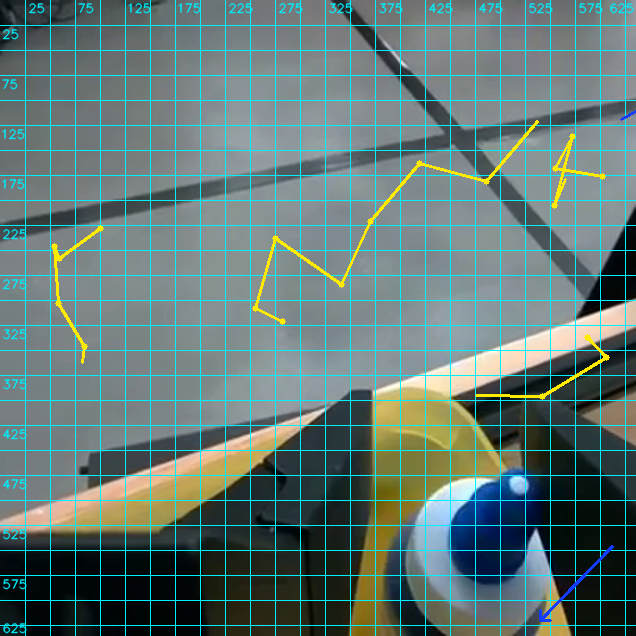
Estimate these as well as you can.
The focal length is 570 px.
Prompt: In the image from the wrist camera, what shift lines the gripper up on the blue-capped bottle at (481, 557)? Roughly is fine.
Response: 0 cm right, then 1 cm down

